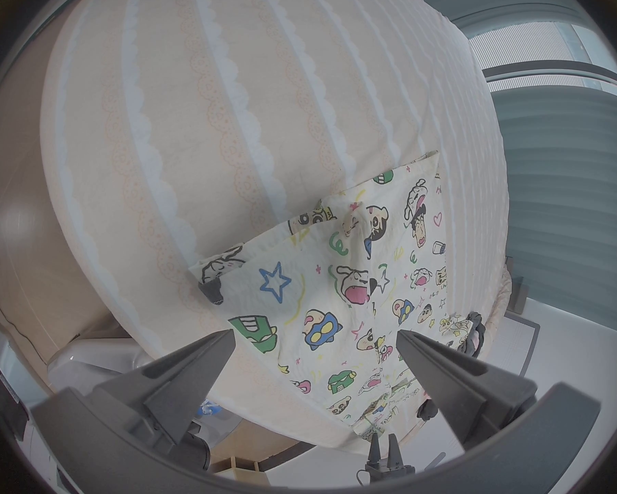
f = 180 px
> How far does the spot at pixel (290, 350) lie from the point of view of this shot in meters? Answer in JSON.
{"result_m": 0.14}
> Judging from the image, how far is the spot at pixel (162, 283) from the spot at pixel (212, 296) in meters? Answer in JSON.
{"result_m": 0.04}
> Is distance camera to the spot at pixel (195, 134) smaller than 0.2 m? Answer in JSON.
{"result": true}
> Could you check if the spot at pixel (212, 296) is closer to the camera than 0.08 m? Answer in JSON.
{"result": false}
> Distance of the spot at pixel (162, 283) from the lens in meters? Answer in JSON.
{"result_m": 0.11}
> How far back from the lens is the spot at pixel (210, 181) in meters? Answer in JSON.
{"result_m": 0.11}
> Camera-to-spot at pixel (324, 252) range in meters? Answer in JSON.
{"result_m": 0.15}
